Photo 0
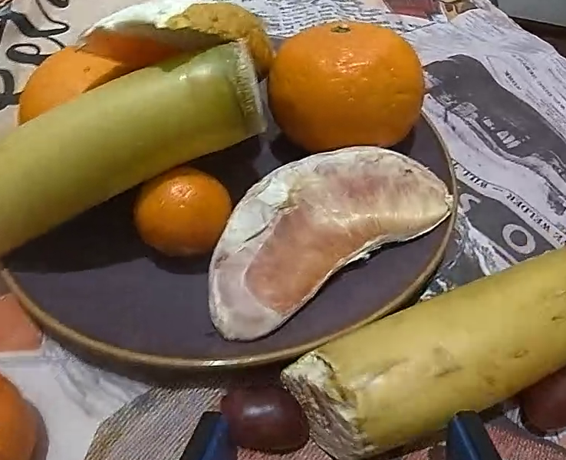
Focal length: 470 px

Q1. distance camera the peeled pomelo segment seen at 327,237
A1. Somewhere near 15.9cm.

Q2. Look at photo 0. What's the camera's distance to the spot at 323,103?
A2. Estimated at 17.4cm.

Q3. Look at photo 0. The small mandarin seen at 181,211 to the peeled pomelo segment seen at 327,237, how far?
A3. It comes to 4.9cm.

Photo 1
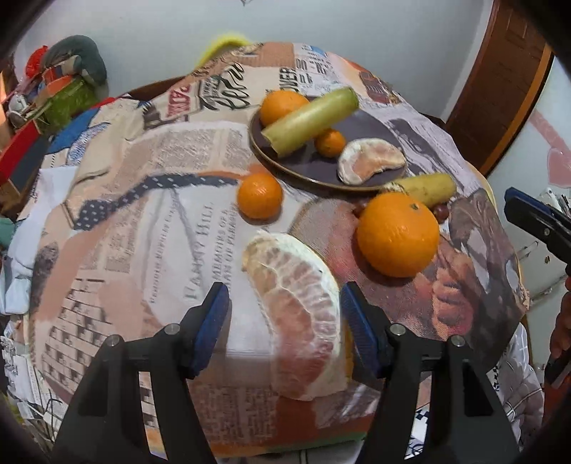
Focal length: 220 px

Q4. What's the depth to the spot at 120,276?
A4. I'd say 12.8cm.

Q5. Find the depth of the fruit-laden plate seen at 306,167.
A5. Close to 21.2cm.

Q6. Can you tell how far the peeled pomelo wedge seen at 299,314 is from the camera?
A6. Approximately 10.1cm.

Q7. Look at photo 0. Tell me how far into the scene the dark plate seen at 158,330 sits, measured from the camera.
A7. The dark plate seen at 158,330 sits about 13.9cm away.

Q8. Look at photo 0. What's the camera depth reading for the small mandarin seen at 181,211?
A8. The small mandarin seen at 181,211 sits about 15.0cm away.

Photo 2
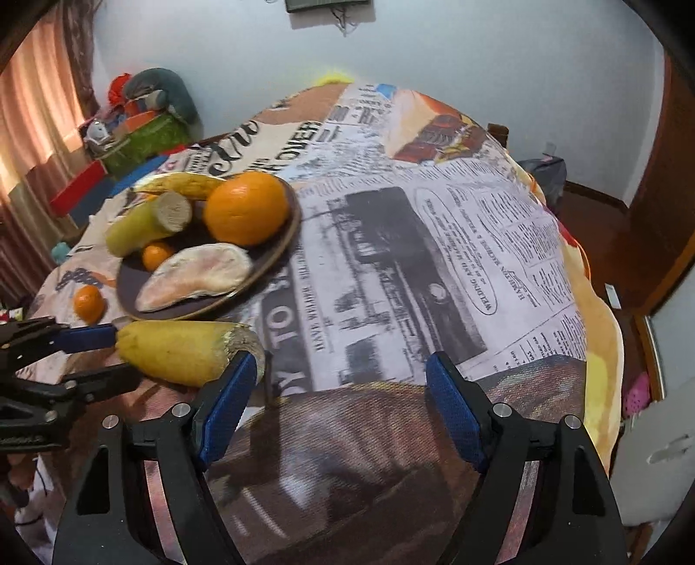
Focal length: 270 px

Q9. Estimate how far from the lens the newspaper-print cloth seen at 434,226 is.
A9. That's 20.9cm.

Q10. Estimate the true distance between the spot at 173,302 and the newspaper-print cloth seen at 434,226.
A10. Straight line: 21.5cm.

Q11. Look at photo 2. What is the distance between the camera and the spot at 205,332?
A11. Looks like 11.7cm.

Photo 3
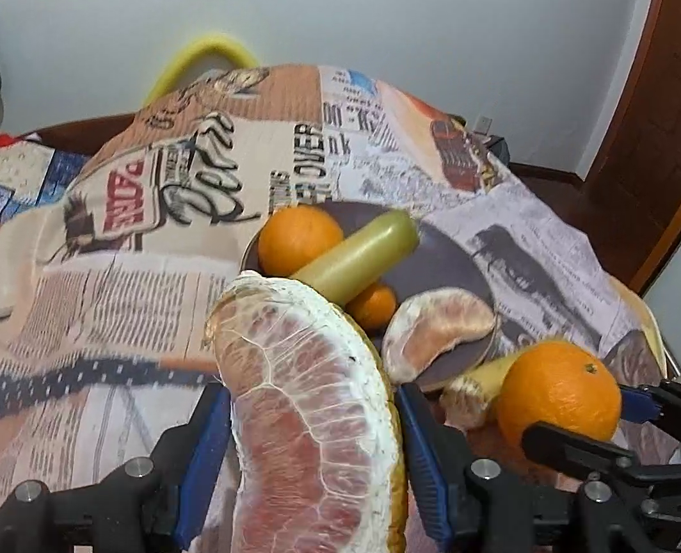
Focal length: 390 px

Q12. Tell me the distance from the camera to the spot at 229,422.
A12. 10.9cm.

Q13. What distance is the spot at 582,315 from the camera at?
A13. Maybe 35.1cm.

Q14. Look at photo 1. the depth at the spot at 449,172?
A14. Depth: 26.5cm.

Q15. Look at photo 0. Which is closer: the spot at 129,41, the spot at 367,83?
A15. the spot at 129,41

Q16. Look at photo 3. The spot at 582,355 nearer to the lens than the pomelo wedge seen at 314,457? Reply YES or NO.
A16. NO

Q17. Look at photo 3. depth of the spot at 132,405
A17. It's about 18.5cm away.

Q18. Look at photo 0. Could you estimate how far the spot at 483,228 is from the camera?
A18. 18.4cm.

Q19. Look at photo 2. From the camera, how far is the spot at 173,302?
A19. The camera is 17.5cm from the spot at 173,302.

